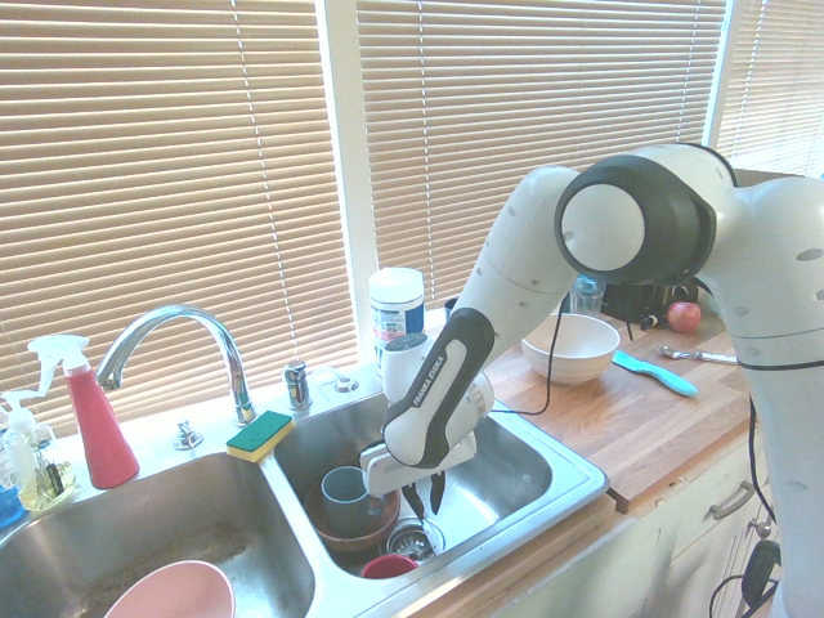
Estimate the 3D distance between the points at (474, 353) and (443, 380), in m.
0.057
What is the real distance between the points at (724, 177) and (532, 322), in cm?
23.2
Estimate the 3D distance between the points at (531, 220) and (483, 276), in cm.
8.8
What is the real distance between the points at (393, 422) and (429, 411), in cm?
6.3
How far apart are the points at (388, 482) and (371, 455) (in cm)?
5.6
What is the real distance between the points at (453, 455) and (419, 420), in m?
0.257
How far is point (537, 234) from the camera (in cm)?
51.6
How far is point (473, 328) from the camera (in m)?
0.566
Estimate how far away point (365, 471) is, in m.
0.813
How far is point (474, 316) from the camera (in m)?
0.567
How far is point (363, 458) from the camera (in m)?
0.806
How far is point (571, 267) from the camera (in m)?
0.533
